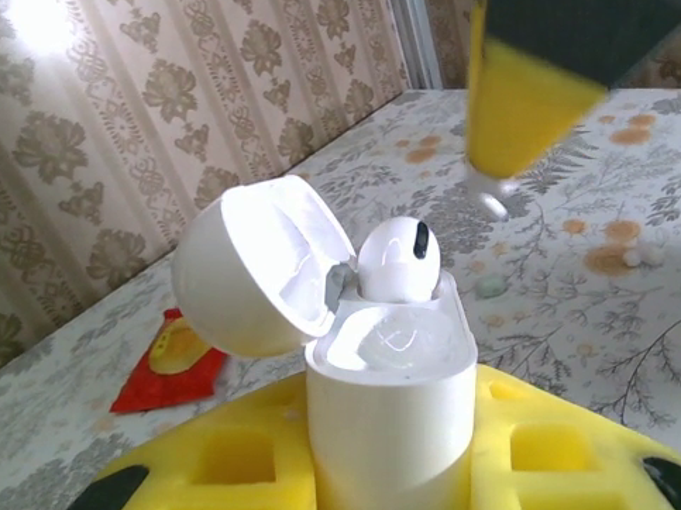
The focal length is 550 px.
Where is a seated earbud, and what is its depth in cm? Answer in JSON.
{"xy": [399, 258], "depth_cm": 9.5}
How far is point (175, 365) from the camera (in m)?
0.422
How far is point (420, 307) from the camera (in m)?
0.083
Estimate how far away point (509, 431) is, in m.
0.067
